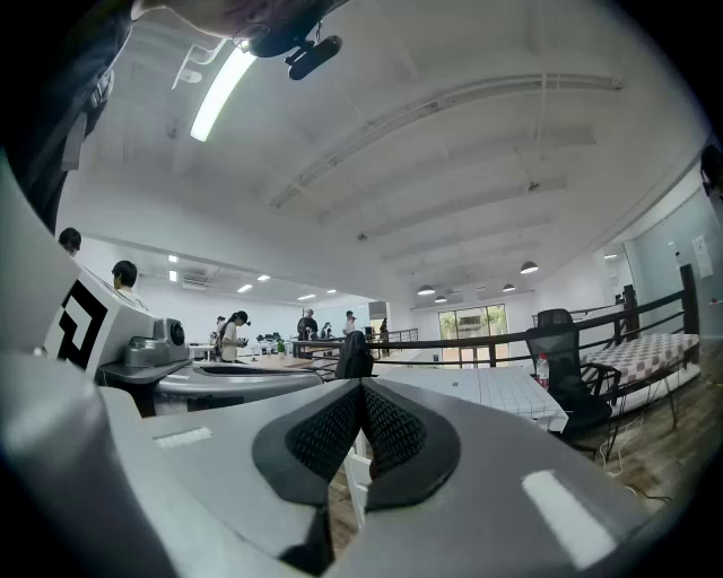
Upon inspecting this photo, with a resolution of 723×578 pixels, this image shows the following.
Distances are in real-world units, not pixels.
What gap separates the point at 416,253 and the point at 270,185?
3868 millimetres

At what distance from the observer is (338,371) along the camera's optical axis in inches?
68.78

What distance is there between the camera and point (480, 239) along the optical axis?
13.108ft

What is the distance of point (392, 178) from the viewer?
248.2 cm

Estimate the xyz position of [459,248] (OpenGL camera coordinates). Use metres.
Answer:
(2.802, 1.217, -4.460)

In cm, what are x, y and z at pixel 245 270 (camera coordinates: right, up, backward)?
(-182.4, 32.4, -236.3)

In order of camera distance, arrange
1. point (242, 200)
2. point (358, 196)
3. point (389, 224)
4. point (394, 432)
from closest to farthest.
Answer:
point (394, 432)
point (242, 200)
point (358, 196)
point (389, 224)

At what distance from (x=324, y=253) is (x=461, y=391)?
3.31 m

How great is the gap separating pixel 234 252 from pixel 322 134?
2018 millimetres

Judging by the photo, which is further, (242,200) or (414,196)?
(414,196)

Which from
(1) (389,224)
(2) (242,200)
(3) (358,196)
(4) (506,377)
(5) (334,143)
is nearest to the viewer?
(4) (506,377)

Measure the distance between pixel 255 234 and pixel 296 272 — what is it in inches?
38.56

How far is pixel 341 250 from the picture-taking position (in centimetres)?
389.5

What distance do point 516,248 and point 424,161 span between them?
13.772 feet

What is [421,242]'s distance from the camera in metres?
4.33

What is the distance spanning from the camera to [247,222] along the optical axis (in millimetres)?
2316

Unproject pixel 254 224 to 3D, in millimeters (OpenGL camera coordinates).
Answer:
(-1747, 1092, -2407)

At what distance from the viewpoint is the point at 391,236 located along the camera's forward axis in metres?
4.08

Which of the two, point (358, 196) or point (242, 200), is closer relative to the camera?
point (242, 200)

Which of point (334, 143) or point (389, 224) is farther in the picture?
point (389, 224)

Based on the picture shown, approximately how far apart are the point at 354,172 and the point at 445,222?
2.42 meters

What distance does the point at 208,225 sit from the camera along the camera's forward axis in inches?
72.95

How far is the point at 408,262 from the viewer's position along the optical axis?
5183mm
